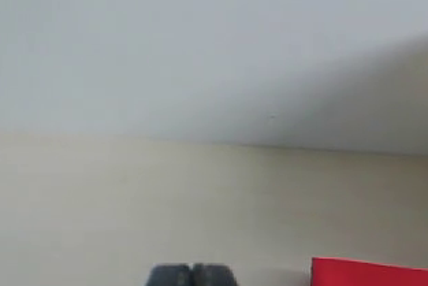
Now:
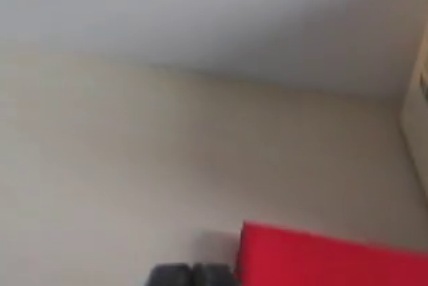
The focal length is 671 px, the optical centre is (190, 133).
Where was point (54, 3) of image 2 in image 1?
[130, 96]
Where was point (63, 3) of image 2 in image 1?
[138, 95]
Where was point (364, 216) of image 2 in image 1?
[423, 249]
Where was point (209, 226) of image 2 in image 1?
[280, 264]
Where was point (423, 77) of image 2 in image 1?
out of view
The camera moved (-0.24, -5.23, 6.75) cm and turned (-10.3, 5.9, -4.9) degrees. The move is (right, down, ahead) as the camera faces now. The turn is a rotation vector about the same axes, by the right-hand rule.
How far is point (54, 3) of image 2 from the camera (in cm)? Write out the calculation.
Same point in image 1: (130, 96)
Lens distortion: small
Corrected for the turn = (130, 96) rotated by (10.3, -5.9, 4.9) degrees = (66, -37)
Parallax in y = -37 - 3 = -40 px
Pixels from centre = -37 - 133 = -170 px
Depth = (focal length * move down - pixels from centre * move ahead) / parallax = (671 * (-5.23) - (-170) * 6.75) / (-40) = (-3509.33 - (-1147.5)) / (-40) = -2361.83 / (-40) = 59.0 cm
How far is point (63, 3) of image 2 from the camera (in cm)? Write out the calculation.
Same point in image 1: (138, 95)
Lens distortion: small
Corrected for the turn = (138, 95) rotated by (10.3, -5.9, 4.9) degrees = (74, -38)
Parallax in y = -38 - 3 = -41 px
Pixels from centre = -38 - 133 = -171 px
Depth = (focal length * move down - pixels from centre * move ahead) / parallax = (671 * (-5.23) - (-171) * 6.75) / (-41) = (-3509.33 - (-1154.25)) / (-41) = -2355.08 / (-41) = 57.4 cm
